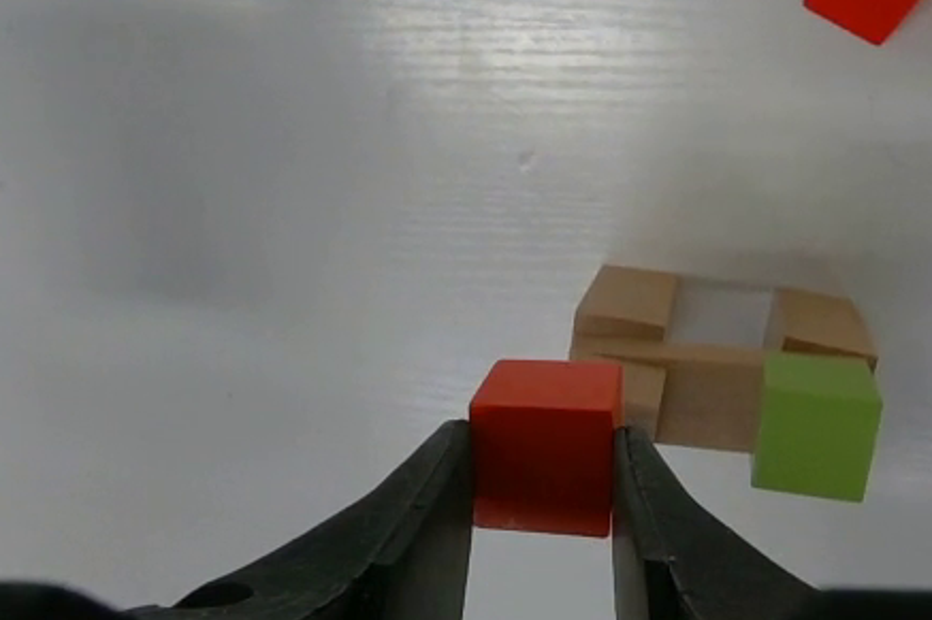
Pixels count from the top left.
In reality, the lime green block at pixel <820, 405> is 2.4 cm wide.
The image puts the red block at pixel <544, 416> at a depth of 14.3 cm.
